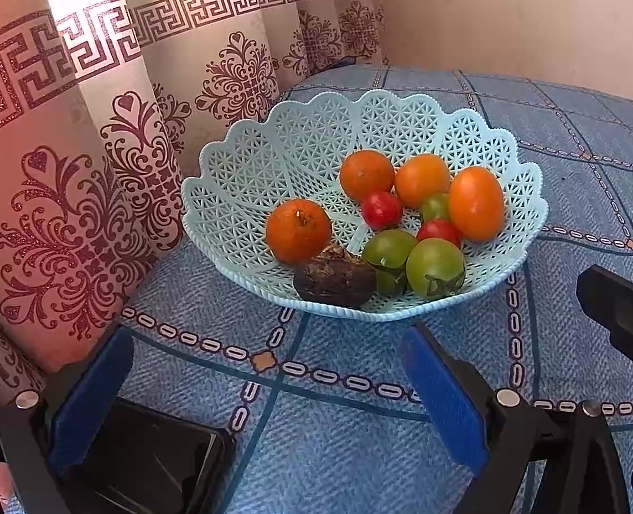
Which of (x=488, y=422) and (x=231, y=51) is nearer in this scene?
(x=488, y=422)

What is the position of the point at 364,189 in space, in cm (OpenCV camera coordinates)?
(3.2, -4.4, 22.1)

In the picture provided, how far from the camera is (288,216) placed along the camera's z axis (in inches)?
7.43

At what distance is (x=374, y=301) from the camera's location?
0.172m

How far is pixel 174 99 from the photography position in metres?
0.348

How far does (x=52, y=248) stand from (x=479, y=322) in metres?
0.238

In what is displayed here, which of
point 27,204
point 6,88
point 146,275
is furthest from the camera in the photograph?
point 146,275

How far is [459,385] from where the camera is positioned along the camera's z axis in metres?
0.081

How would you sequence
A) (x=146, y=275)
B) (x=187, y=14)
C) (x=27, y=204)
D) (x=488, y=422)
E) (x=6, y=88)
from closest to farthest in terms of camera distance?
(x=488, y=422)
(x=6, y=88)
(x=27, y=204)
(x=146, y=275)
(x=187, y=14)

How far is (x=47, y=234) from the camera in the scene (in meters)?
0.145

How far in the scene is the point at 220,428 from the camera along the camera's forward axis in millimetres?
137

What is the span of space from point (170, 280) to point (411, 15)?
1.124 m

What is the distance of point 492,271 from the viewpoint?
14.7 cm

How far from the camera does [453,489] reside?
0.353 ft

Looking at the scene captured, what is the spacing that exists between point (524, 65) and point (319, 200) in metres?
1.093

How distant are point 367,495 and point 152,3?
0.455 metres

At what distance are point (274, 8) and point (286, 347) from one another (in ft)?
1.570

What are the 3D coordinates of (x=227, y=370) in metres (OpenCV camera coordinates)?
(-0.043, 0.057, 0.160)

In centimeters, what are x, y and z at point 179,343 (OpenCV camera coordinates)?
(-7.5, 5.0, 17.6)

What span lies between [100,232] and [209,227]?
6.7cm

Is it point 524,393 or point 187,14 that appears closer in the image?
point 524,393

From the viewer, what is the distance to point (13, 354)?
5.54 inches

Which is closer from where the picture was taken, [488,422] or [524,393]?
[488,422]
